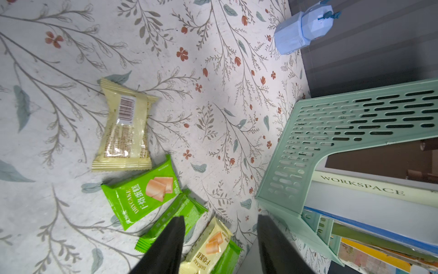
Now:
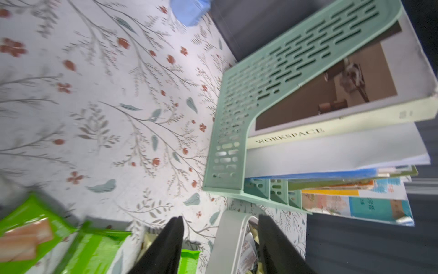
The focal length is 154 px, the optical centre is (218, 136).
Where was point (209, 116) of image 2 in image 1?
[276, 136]
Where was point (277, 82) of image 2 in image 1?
[361, 130]
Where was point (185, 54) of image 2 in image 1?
[273, 78]
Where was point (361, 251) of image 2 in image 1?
out of view
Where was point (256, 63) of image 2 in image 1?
[338, 105]
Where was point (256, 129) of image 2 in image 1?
[326, 166]
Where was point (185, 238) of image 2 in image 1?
[233, 233]
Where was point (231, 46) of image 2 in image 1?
[308, 77]
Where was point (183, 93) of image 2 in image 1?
[264, 111]
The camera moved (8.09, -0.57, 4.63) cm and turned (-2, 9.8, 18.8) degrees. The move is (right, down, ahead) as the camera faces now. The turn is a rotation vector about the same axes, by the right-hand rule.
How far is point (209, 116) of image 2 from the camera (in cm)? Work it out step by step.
Match in image 1: (276, 136)
Lens distortion: small
With the camera's turn undone = (276, 136) rotated by (2, -9.8, -18.8) degrees = (244, 117)
Shift in x = 244 - 209 = 35 px
Pixels from centre = 244 - 218 = 26 px
Depth = (focal length * move right - pixels from centre * move ahead) / shift = (154 * 8.09 - 26 * 4.63) / 35 = (1245.86 - 120.38) / 35 = 1125.48 / 35 = 32.2 cm
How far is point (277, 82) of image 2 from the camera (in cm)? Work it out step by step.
Match in image 1: (361, 130)
Lens distortion: small
With the camera's turn undone = (361, 130) rotated by (2, -9.8, -18.8) degrees = (311, 89)
Shift in x = 311 - 277 = 34 px
Pixels from centre = 311 - 218 = 93 px
Depth = (focal length * move right - pixels from centre * move ahead) / shift = (154 * 8.09 - 93 * 4.63) / 34 = (1245.86 - 430.59) / 34 = 815.27 / 34 = 24.0 cm
